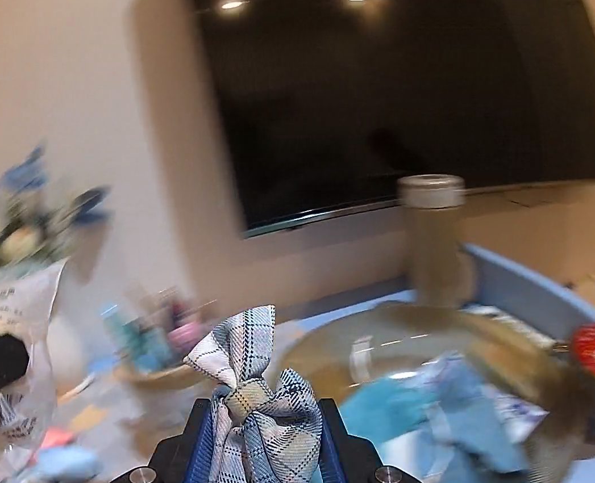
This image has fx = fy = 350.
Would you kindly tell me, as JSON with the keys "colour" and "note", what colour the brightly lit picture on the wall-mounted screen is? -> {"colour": null, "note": "The screen is dark and shows no picture, only faint reflections."}
How far does the camera sit from the television at (400, 65)? -> 17 inches
Work out how far the point at (1, 338) is from the camera's viewpoint. -> 4 inches
What's the camera's distance to the point at (204, 302)? -> 21 inches
Which sits further from the lens, the blue plaid bow at (257, 428) or the flower vase at (29, 246)? -> the flower vase
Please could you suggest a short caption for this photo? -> Gripper holding a plaid fabric bow
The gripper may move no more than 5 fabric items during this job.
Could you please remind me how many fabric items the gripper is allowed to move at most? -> The gripper may move at most 5 fabric items.
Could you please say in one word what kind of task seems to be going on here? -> Sorting
